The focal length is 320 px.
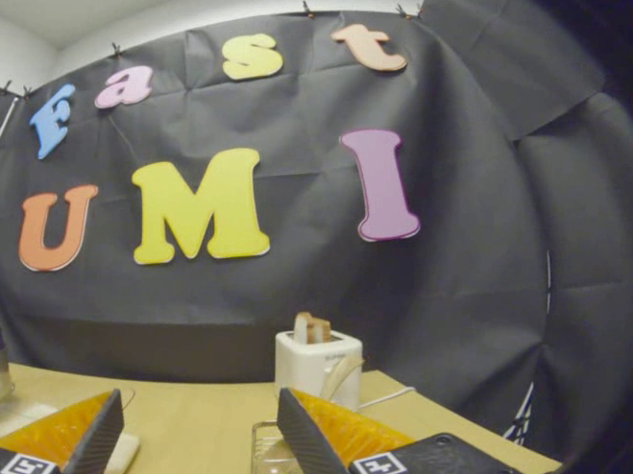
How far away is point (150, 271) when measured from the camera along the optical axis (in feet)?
2.45

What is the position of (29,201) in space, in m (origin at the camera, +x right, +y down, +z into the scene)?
(-0.996, -0.202, 0.788)

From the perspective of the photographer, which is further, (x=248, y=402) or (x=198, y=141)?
(x=198, y=141)

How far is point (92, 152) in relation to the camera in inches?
33.11

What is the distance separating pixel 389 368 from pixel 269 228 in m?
0.51

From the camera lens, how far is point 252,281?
749 millimetres

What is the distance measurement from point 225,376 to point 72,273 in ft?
1.92

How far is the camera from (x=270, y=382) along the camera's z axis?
0.71 metres

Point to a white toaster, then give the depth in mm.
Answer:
[318,362], 495 mm

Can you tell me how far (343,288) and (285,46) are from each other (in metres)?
0.91

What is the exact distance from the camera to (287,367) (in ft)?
1.85

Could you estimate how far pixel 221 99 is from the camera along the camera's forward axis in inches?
34.63

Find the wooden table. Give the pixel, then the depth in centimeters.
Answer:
(189, 425), 44.0 centimeters

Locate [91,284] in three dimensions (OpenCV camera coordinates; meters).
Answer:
(-0.633, 0.143, 0.727)

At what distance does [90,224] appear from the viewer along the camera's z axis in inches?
30.49

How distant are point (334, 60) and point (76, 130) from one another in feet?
3.14

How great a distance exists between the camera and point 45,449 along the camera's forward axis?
0.05m

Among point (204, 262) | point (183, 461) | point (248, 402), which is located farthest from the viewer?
point (204, 262)

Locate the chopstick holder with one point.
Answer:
[276,473]

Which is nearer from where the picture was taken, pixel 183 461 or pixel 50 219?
pixel 183 461
